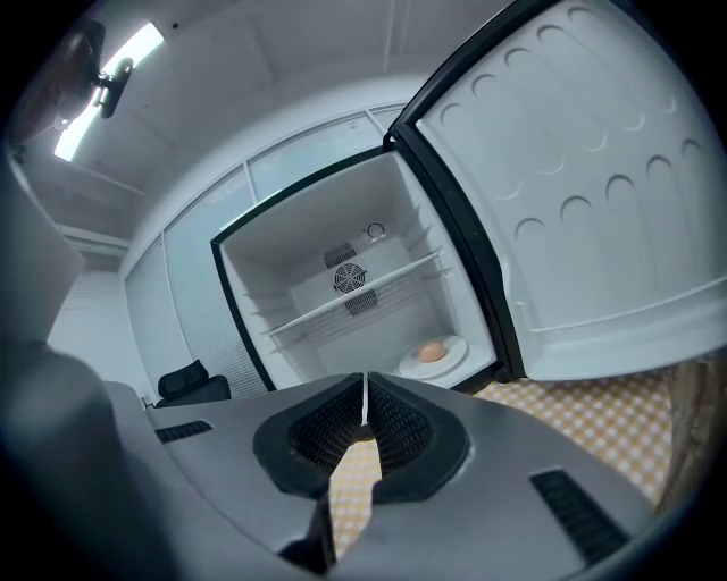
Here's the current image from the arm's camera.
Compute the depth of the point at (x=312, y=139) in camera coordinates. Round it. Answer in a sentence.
Seen from the camera, the point at (x=312, y=139) lies at a depth of 107 centimetres.

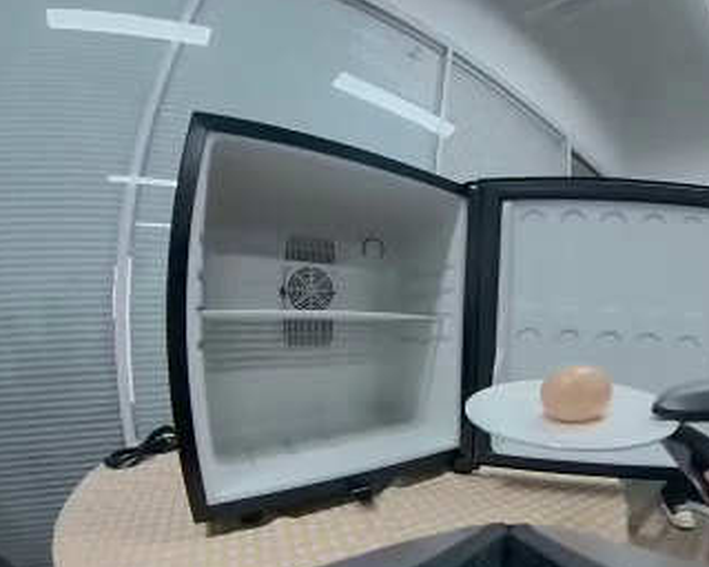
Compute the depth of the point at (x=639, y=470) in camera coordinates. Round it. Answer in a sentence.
Seen from the camera, the point at (x=639, y=470) lies at a depth of 28 centimetres.

